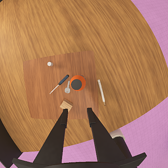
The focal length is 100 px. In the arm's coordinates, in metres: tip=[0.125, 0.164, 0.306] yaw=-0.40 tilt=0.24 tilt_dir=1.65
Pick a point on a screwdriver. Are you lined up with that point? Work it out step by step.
Screwdriver: at (61, 82)
Where the gripper would land: (83, 88)
Error right in the image ~ -0.087 m
Error up in the image ~ 0.033 m
Image right, in the arm's axes = (cos(yaw), sin(yaw)) = (cos(-0.40), sin(-0.40)) = (0.921, -0.389)
Image up, in the arm's axes = (-sin(yaw), cos(yaw)) = (0.389, 0.921)
Move = error right * image right + error up * image up = -0.087 * (0.921, -0.389) + 0.033 * (0.389, 0.921) = (-0.067, 0.064) m
Goal = tip + move = (0.125, 0.164) + (-0.067, 0.064) = (0.058, 0.228) m
Distance to move = sqrt((-0.067)**2 + 0.064**2) = 0.093 m
Lined up (within 0.02 m)? 0.093 >= 0.02, so no
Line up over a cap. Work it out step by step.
Cap: at (50, 63)
Where the gripper would land: (83, 88)
Error right in the image ~ -0.130 m
Error up in the image ~ 0.111 m
Image right, in the arm's axes = (cos(yaw), sin(yaw)) = (cos(-0.40), sin(-0.40)) = (0.921, -0.389)
Image up, in the arm's axes = (-sin(yaw), cos(yaw)) = (0.389, 0.921)
Move = error right * image right + error up * image up = -0.130 * (0.921, -0.389) + 0.111 * (0.389, 0.921) = (-0.077, 0.153) m
Goal = tip + move = (0.125, 0.164) + (-0.077, 0.153) = (0.048, 0.317) m
Distance to move = sqrt((-0.077)**2 + 0.153**2) = 0.171 m
Lined up before the move (within 0.02 m)? 0.171 >= 0.02, so no
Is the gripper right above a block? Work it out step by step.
Block: at (66, 105)
Where the gripper would land: (83, 88)
Error right in the image ~ -0.068 m
Error up in the image ~ -0.062 m
Image right, in the arm's axes = (cos(yaw), sin(yaw)) = (cos(-0.40), sin(-0.40)) = (0.921, -0.389)
Image up, in the arm's axes = (-sin(yaw), cos(yaw)) = (0.389, 0.921)
Move = error right * image right + error up * image up = -0.068 * (0.921, -0.389) + (-0.062) * (0.389, 0.921) = (-0.087, -0.031) m
Goal = tip + move = (0.125, 0.164) + (-0.087, -0.031) = (0.038, 0.133) m
Distance to move = sqrt((-0.087)**2 + (-0.031)**2) = 0.092 m
Lined up (within 0.02 m)? 0.092 >= 0.02, so no
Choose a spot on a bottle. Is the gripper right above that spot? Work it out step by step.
Bottle: at (77, 83)
Where the gripper would land: (83, 88)
Error right in the image ~ -0.007 m
Error up in the image ~ 0.039 m
Image right, in the arm's axes = (cos(yaw), sin(yaw)) = (cos(-0.40), sin(-0.40)) = (0.921, -0.389)
Image up, in the arm's axes = (-sin(yaw), cos(yaw)) = (0.389, 0.921)
Move = error right * image right + error up * image up = -0.007 * (0.921, -0.389) + 0.039 * (0.389, 0.921) = (0.009, 0.039) m
Goal = tip + move = (0.125, 0.164) + (0.009, 0.039) = (0.134, 0.203) m
Distance to move = sqrt(0.009**2 + 0.039**2) = 0.040 m
Lined up (within 0.02 m)? 0.040 >= 0.02, so no
